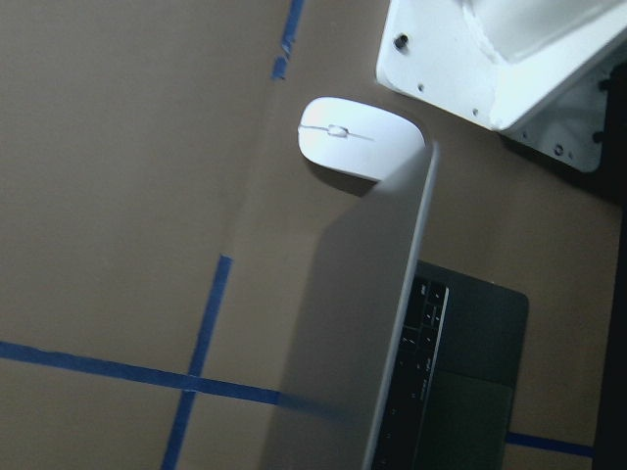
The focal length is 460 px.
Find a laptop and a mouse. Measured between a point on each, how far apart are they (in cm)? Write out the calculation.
Laptop: pixel (402, 367), depth ≈ 34.8 cm
Mouse: pixel (358, 139), depth ≈ 36.0 cm
Difference in the image plane ≈ 18.0 cm
Depth difference = 36.0 − 34.8 = 1.2 cm
Straight-line distance = √(difference in the image plane² + depth difference²) = √(18.0² + 1.2²) = 18.0 cm
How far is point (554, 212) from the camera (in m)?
0.443
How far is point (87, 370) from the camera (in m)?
0.295
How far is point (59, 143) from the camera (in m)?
0.302
